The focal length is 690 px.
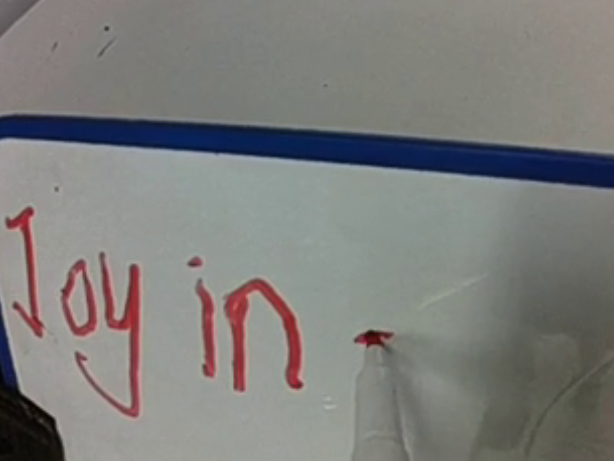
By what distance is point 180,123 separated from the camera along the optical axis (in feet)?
0.472

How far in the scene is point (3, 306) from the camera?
184 mm

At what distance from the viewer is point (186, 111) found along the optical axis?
0.480 meters

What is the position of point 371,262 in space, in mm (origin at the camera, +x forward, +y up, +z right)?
(136, -6, 13)

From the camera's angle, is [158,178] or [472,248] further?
[158,178]

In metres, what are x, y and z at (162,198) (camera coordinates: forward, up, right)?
(0.150, 0.007, -0.032)

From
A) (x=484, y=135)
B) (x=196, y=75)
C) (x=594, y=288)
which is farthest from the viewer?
(x=196, y=75)

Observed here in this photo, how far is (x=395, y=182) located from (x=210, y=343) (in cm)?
6.1

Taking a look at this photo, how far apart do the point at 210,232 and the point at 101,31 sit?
0.493m

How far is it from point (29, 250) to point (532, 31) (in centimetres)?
38.5

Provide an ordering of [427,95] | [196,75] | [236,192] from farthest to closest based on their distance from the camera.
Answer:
[196,75] > [427,95] > [236,192]

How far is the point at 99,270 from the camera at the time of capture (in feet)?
0.540

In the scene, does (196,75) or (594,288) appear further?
(196,75)

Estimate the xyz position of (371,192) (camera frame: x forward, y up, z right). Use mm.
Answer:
(131, 7, 12)

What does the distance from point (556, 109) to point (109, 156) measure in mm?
320

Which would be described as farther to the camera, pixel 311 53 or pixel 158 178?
pixel 311 53

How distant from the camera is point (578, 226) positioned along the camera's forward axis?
118mm

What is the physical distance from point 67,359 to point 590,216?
138mm

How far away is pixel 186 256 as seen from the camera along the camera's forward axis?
0.153 metres

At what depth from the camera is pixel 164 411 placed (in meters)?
0.174

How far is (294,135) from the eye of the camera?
13.4cm

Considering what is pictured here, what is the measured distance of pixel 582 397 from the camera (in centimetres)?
12.9
